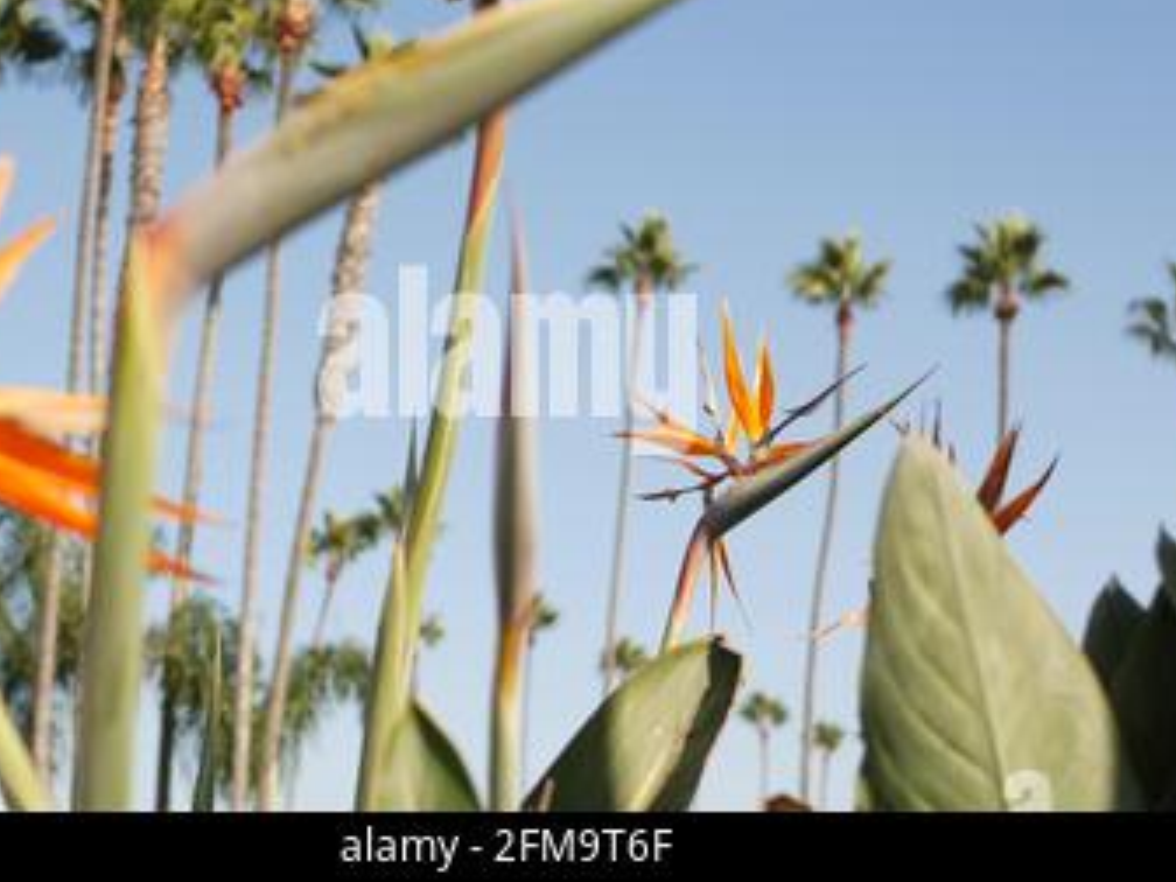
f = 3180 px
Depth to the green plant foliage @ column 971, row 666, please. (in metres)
1.97 meters
